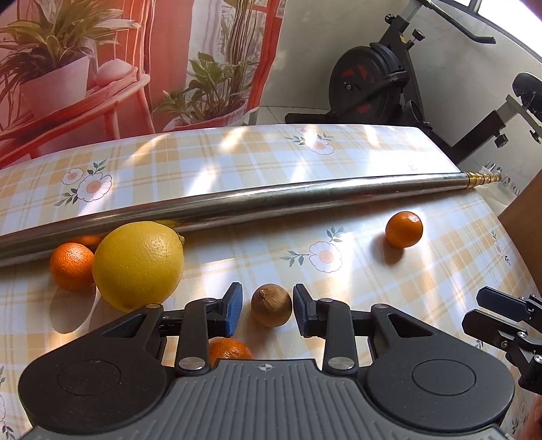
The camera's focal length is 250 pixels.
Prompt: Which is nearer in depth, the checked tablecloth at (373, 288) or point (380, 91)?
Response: the checked tablecloth at (373, 288)

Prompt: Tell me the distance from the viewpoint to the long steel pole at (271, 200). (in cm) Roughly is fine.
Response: 20 cm

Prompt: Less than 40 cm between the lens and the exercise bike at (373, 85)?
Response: no

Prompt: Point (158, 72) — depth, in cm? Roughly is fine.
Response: 46 cm

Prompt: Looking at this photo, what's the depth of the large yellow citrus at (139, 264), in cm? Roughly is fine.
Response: 13 cm

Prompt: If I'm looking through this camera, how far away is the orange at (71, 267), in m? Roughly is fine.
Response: 0.13 m

